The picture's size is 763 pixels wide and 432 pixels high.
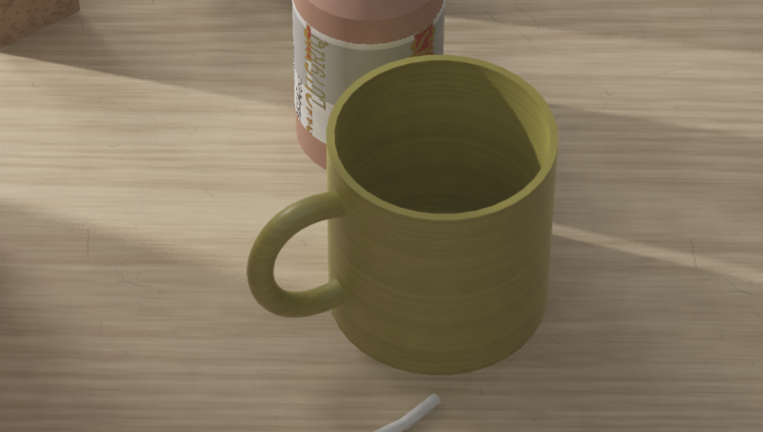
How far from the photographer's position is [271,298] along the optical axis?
1040 mm

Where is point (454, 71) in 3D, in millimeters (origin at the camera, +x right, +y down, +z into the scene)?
(27, -54, 1060)

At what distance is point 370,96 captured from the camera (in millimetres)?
1056

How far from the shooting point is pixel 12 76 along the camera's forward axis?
3.845 ft

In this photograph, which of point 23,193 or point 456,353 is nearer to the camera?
point 456,353

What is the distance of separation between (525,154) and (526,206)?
0.06m

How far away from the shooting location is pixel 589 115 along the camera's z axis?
1.16 meters

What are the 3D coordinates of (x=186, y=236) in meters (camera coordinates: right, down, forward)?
(-0.076, 0.008, 1.111)

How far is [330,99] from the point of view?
1105mm

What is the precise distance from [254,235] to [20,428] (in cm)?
12.8

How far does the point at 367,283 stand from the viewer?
40.97 inches

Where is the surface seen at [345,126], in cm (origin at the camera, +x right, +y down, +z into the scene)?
(-1.3, -3.3, 105.0)

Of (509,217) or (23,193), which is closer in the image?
(509,217)

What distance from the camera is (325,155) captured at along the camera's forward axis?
3.708 ft

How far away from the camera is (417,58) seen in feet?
3.47

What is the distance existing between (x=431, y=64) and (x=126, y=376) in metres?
0.16

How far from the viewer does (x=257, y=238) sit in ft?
3.36

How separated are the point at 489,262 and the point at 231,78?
19.4 cm

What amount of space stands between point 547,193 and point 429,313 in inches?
2.45

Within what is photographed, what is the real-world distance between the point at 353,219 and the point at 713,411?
154 millimetres
